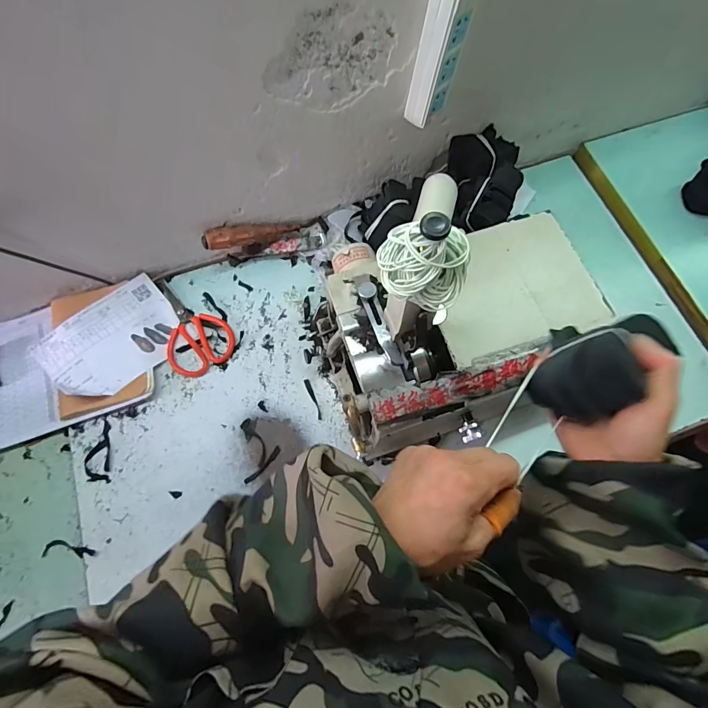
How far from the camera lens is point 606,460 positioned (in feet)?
0.978

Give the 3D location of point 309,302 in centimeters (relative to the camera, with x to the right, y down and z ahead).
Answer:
(-7.6, -8.8, 68.1)

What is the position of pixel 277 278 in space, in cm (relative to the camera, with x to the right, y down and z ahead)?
(-13.5, -13.3, 69.6)

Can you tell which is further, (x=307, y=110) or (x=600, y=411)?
(x=307, y=110)

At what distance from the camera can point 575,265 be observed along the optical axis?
21.08 inches

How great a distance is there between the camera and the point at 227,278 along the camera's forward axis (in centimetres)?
69.7

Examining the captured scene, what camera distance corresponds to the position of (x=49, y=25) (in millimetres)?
452

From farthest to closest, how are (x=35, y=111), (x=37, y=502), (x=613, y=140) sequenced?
(x=613, y=140) → (x=37, y=502) → (x=35, y=111)

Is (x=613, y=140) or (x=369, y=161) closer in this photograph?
(x=369, y=161)

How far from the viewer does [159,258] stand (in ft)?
2.224

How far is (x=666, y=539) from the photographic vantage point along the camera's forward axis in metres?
0.273

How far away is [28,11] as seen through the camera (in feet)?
1.410

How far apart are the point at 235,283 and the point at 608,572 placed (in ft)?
2.065

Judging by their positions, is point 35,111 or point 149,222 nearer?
point 35,111

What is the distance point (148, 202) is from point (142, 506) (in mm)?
464

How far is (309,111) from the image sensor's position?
0.511 meters

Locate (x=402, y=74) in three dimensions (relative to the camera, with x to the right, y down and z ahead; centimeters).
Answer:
(6.2, -35.5, 50.5)

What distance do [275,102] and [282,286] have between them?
0.281 metres

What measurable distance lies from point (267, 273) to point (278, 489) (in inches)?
18.12

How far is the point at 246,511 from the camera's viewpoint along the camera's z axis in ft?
1.053

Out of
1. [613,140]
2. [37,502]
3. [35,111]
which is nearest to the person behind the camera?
[35,111]

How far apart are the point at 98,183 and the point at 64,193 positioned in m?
0.047

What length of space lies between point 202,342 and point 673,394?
60.7cm
